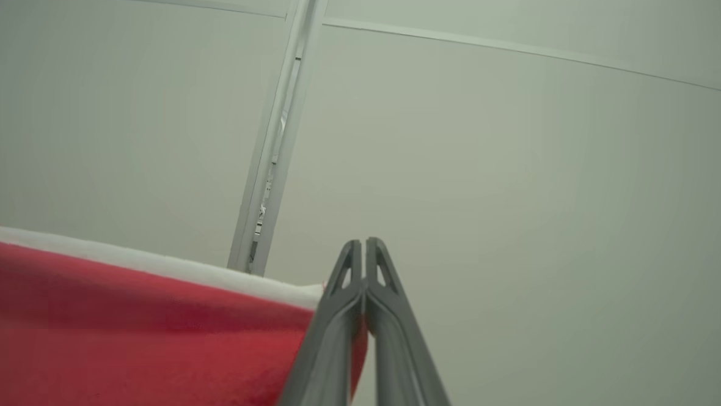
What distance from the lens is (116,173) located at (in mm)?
559

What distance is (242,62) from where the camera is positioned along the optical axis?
511mm

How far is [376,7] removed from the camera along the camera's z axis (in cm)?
50.6

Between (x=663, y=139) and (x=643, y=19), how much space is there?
20.8 centimetres

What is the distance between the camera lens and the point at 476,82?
1.616ft

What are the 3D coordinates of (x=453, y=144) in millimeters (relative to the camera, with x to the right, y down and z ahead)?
(153, -96, 501)

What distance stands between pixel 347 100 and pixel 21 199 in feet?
2.28

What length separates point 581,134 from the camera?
0.51 metres

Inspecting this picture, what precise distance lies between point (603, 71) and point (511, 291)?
1.334ft

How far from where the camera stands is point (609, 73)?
490 millimetres

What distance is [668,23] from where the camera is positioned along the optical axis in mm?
482

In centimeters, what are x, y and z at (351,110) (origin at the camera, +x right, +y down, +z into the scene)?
(-1.6, -15.5, 51.0)

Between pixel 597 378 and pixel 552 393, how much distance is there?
82mm

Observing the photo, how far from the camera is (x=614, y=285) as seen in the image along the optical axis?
51.8 centimetres

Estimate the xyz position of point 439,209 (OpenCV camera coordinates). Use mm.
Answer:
(136, 12, 526)

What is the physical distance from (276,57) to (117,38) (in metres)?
0.30

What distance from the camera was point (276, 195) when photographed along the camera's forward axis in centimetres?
54.2

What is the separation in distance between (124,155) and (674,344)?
3.437 ft
